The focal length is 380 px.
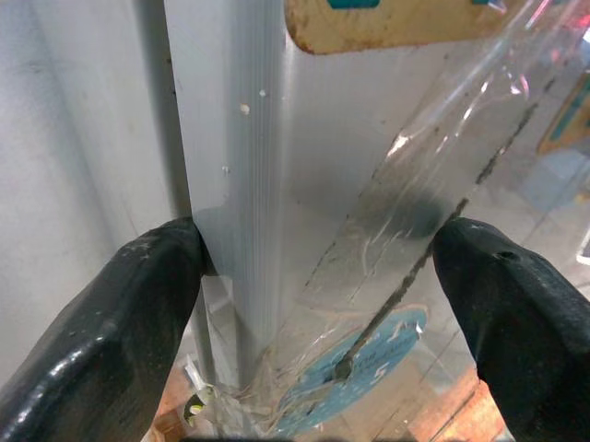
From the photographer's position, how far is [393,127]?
72mm

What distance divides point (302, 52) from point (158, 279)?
0.049m

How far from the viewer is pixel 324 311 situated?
0.102 meters

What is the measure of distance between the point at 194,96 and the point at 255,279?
4.0 cm

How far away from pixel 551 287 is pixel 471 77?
0.139 ft

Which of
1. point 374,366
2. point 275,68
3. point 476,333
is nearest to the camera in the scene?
point 275,68

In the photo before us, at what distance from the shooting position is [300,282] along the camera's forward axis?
8.8cm

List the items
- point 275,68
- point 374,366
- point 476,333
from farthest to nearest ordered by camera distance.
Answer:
point 374,366, point 476,333, point 275,68

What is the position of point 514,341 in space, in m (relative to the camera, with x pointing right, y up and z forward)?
(0.040, -0.022, 0.068)

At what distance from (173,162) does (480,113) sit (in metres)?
0.071

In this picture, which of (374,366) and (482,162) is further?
(374,366)

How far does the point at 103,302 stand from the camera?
6.2 cm

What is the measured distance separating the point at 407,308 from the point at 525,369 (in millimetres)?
63

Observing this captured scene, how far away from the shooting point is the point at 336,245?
0.086 m

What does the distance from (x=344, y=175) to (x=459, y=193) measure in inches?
1.60

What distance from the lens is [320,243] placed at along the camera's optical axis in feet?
0.271

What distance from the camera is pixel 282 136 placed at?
63mm

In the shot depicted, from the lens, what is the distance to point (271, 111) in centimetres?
6.1

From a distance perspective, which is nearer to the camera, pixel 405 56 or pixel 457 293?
pixel 405 56

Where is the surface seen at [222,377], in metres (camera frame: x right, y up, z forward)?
(-0.025, -0.051, 0.124)

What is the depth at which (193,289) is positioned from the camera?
0.095 meters

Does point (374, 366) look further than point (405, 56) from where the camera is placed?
Yes

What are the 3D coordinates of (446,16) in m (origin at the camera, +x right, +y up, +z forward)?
(0.026, 0.036, 0.063)
